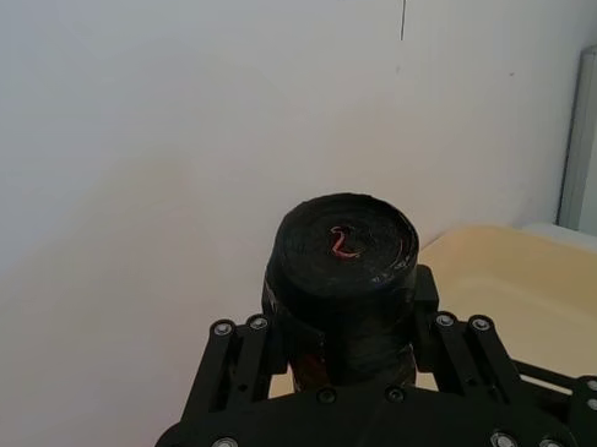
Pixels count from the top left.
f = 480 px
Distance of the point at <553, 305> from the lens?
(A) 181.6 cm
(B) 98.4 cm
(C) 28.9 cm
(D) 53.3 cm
(D) 53.3 cm
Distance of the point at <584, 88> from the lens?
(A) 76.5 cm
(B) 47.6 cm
(A) 76.5 cm
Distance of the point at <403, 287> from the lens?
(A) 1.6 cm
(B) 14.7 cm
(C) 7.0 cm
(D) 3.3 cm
(B) 14.7 cm
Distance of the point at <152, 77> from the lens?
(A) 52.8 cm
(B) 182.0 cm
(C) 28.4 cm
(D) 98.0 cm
(C) 28.4 cm
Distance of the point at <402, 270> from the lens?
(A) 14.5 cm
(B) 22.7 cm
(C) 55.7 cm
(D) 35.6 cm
(A) 14.5 cm
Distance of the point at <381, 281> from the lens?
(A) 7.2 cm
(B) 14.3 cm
(B) 14.3 cm
